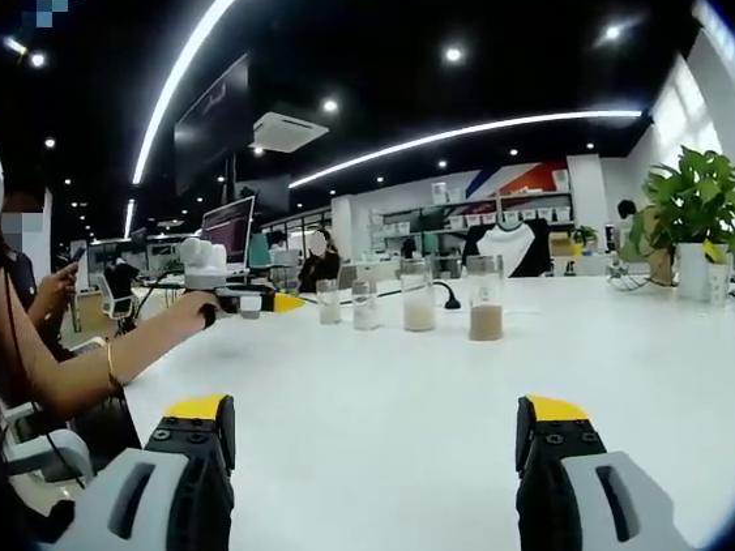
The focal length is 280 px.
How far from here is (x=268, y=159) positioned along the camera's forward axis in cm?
425.8

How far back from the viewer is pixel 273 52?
186.8 centimetres

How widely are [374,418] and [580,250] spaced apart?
117.06 inches

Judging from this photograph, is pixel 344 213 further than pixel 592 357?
Yes

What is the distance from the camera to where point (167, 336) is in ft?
0.996

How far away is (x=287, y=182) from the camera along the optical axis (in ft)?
6.861

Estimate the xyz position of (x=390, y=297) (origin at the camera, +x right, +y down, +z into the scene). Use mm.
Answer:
(72, 67, 851)

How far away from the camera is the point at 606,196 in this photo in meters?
3.241

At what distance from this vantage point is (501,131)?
12.404 feet

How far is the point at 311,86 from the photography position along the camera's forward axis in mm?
2583

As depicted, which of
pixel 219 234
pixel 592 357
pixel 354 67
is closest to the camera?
pixel 592 357

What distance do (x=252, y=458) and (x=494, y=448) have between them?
0.171m

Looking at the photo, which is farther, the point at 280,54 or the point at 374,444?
the point at 280,54

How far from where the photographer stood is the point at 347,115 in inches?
132.55

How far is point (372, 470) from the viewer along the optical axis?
14.5cm

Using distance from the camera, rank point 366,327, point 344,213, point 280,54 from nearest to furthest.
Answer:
point 366,327 < point 280,54 < point 344,213

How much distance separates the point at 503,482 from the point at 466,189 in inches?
226.11

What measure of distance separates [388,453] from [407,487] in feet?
0.122

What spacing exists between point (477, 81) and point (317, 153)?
9.703ft

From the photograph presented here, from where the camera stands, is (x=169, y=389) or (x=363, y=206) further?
(x=363, y=206)

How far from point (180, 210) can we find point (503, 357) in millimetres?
6615

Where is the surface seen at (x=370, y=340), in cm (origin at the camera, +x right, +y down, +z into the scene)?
(0.4, 10.5, 43.9)

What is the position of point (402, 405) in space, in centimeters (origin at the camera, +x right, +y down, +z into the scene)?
(3.1, 11.7, 22.9)
